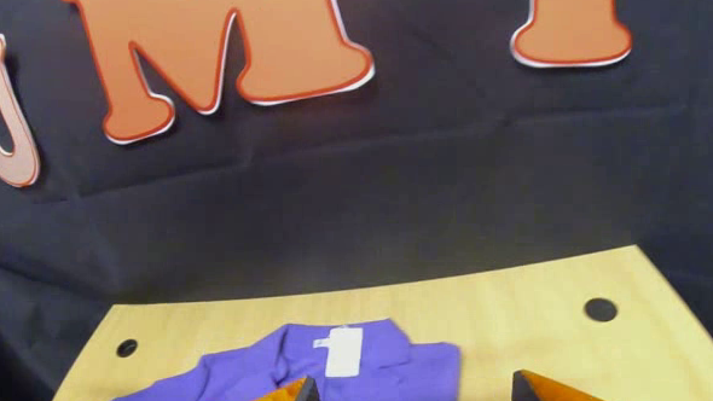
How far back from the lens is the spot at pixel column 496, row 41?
From the viewpoint of this photo, the spot at pixel column 496, row 41 is 36.2 cm away.
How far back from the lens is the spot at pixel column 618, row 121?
From the viewpoint of this photo, the spot at pixel column 618, row 121 is 40.4 cm away.
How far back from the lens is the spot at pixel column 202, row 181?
From the viewpoint of this photo, the spot at pixel column 202, row 181 is 49.4 cm away.
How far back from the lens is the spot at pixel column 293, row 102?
From the viewpoint of this photo, the spot at pixel column 293, row 102 is 41.6 cm away.
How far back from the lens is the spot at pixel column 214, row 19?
From the viewpoint of this photo, the spot at pixel column 214, row 19 is 35.3 cm away.
